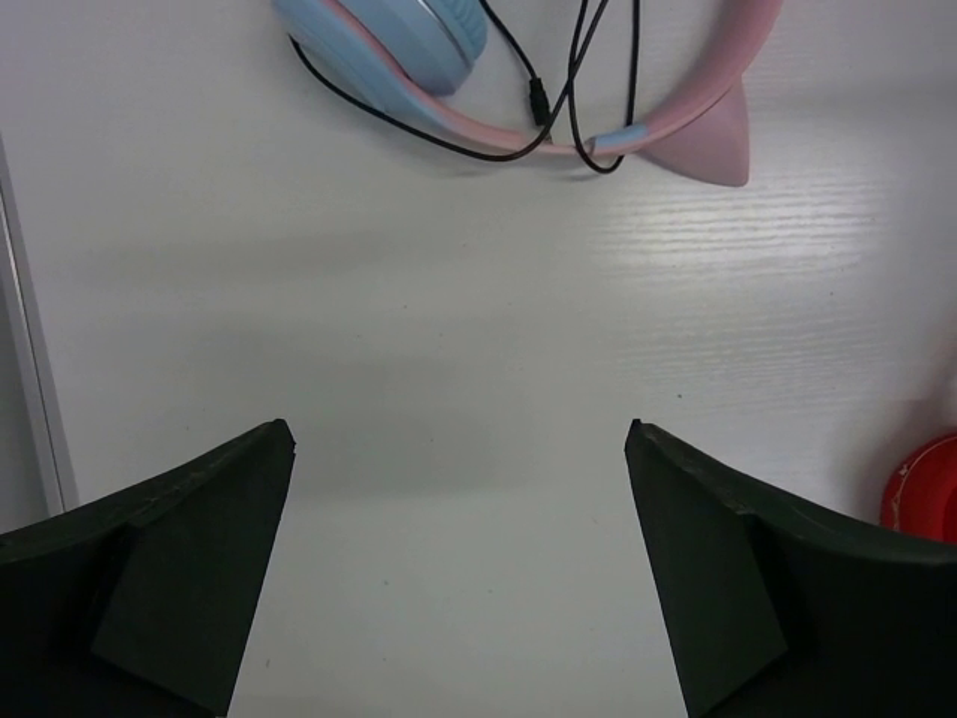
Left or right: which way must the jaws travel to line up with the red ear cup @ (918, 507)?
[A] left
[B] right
B
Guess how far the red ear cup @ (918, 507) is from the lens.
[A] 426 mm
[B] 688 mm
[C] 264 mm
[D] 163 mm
C
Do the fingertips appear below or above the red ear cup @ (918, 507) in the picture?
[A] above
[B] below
A
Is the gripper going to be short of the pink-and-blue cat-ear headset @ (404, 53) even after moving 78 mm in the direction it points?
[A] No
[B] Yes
B
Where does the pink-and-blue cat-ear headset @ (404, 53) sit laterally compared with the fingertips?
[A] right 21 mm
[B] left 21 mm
B
